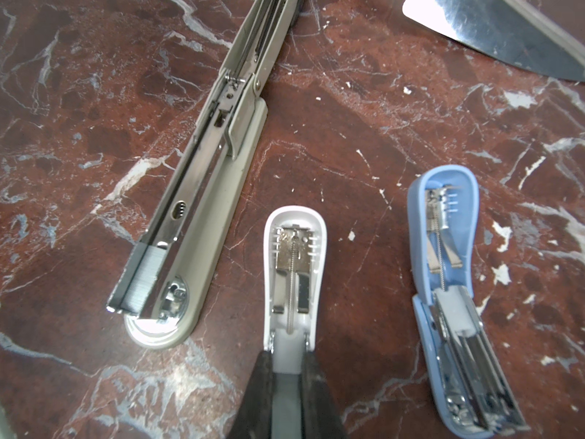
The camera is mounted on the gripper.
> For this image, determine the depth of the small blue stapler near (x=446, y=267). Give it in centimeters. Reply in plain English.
The range from the camera to the small blue stapler near (x=446, y=267) is 12.1 cm.
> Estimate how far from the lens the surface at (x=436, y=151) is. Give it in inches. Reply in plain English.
From where the picture was taken, the surface at (x=436, y=151) is about 6.6 in away.
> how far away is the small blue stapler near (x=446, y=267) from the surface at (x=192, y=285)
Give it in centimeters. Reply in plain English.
Measured point to point, the surface at (x=192, y=285) and the small blue stapler near (x=446, y=267) are 12.7 cm apart.
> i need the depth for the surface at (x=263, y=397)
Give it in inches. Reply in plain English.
The depth of the surface at (x=263, y=397) is 2.7 in.
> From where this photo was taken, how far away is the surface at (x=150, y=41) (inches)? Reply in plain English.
Along the camera's viewing axis, the surface at (x=150, y=41) is 7.8 in out.
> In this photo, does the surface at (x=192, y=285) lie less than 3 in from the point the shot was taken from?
No
